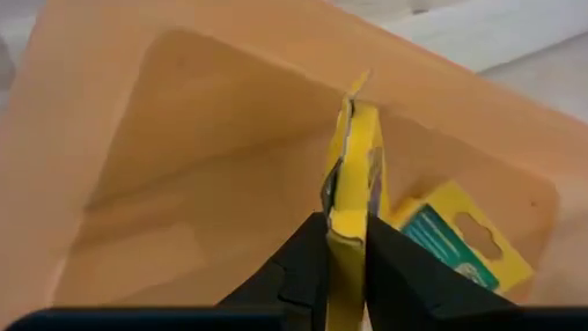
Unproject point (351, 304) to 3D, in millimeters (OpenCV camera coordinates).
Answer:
(13, 33, 87)

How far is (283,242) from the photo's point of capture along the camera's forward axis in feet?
0.601

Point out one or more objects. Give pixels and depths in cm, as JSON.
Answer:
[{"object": "yellow crayon box", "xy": [348, 201], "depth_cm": 9.3}]

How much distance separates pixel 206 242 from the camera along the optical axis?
7.02 inches

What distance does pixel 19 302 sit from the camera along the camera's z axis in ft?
0.559

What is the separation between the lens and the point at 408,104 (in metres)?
0.188

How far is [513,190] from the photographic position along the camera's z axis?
19.9 centimetres

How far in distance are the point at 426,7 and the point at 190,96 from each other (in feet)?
0.411

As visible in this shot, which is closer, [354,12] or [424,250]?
[424,250]

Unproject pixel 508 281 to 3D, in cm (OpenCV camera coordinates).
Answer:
(10.9, 5.9, 18.6)

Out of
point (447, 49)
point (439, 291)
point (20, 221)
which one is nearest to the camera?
point (439, 291)

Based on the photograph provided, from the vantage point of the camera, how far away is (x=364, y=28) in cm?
18.3

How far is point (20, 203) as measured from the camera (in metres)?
0.168

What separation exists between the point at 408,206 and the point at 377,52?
0.078 metres

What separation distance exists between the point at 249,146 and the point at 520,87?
14.8 cm

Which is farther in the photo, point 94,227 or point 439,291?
point 94,227

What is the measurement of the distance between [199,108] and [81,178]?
0.061 metres

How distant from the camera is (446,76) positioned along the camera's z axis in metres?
0.190
